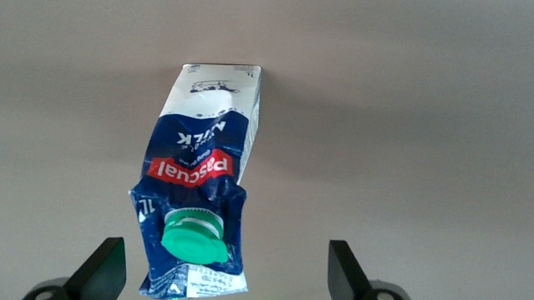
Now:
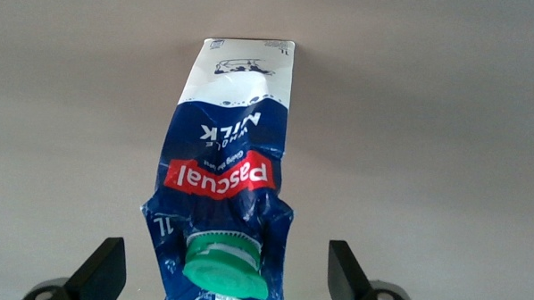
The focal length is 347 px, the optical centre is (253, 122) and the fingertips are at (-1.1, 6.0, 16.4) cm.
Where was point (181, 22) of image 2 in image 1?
[163, 50]
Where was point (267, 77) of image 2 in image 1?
[233, 94]
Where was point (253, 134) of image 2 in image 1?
[218, 137]
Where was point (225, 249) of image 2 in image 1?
[194, 221]
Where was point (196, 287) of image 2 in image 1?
[173, 258]
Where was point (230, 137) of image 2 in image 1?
[201, 141]
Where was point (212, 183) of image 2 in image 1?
[185, 175]
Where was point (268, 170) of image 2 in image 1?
[228, 163]
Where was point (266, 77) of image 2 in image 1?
[232, 94]
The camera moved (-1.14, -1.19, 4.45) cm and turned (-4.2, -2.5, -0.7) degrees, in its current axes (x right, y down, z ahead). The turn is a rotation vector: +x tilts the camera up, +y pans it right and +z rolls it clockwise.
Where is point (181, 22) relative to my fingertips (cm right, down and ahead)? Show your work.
In image 1: (163, 50)
Lens distortion: small
Without the rotation = (163, 50) rotated by (4.2, 2.5, 0.7) degrees = (179, 23)
Parallax in x = 179 − 181 = -2 px, too small to triangulate
Depth by eye ≈ 27.8 cm
Right of the camera = (x − centre x) × depth ÷ focal length = (181 − 253) × 27.8 ÷ 347 = -5.8 cm
Down from the camera = (y − centre y) × depth ÷ focal length = (22 − 122) × 27.8 ÷ 347 = -8.0 cm
From the fingertips = (right, down, depth) − fingertips = (-5.8, -8.0, 27.8) − (-1.1, 6.0, 16.4) = (-4.7, -14.0, 11.4) cm
Between the fingers? no
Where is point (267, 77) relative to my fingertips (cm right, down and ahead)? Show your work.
In image 1: (233, 94)
Lens distortion: small
Without the rotation = (233, 94) rotated by (4.2, 2.5, 0.7) degrees = (249, 68)
Parallax in x = 249 − 267 = -18 px
Pixels from centre = 249 − 253 = -4 px
Depth = (focal length × move right − pixels from centre × move ahead) ÷ parallax = (347 × (-1.14) − (-4) × 4.45) ÷ (-18) = (-395.58 − (-17.8)) ÷ (-18) = -377.78 ÷ (-18) = 21.0 cm
Right of the camera = (x − centre x) × depth ÷ focal length = (267 − 253) × 21.0 ÷ 347 = 0.8 cm
Down from the camera = (y − centre y) × depth ÷ focal length = (77 − 122) × 21.0 ÷ 347 = -2.7 cm
From the fingertips = (right, down, depth) − fingertips = (0.8, -2.7, 21.0) − (-1.1, 6.0, 16.4) = (1.9, -8.7, 4.6) cm
Between the fingers? no
